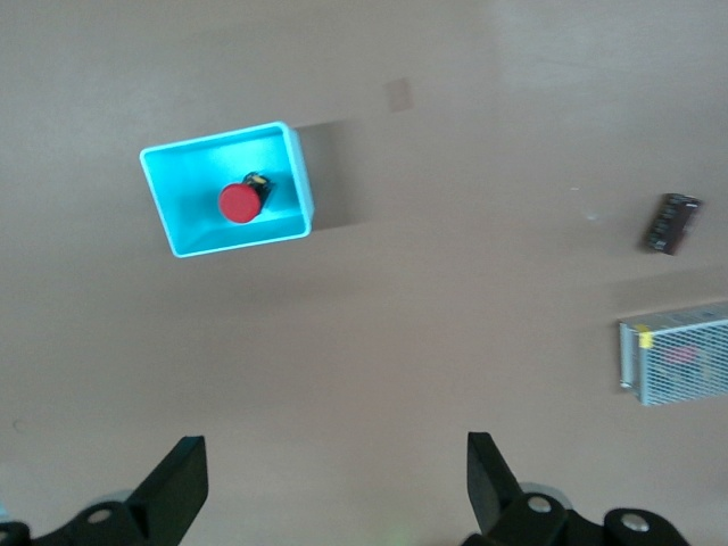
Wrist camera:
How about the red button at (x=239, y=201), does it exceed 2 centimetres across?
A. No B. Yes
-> B.
